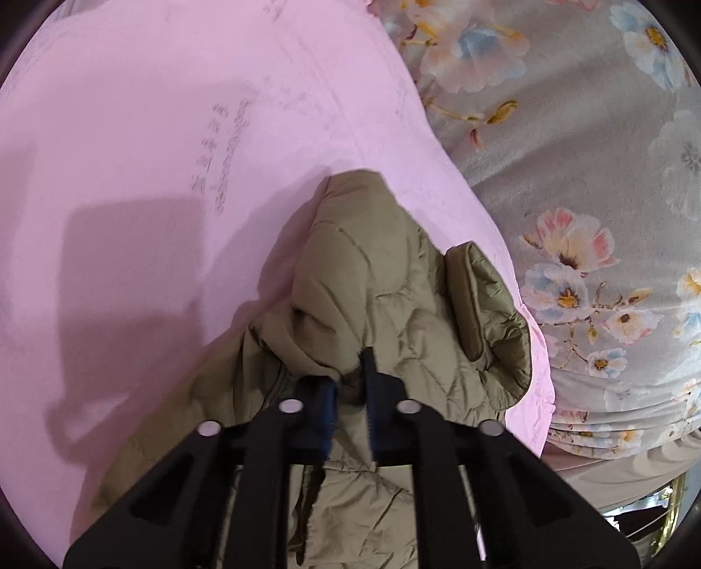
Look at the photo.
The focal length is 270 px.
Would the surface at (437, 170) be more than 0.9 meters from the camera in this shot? Nope.
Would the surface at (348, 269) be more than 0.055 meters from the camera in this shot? Yep.
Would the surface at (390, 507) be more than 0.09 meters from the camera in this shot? Yep.
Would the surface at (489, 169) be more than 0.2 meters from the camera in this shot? Yep.
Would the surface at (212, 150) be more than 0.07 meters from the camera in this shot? Yep.
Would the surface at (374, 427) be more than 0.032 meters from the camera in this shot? Yep.
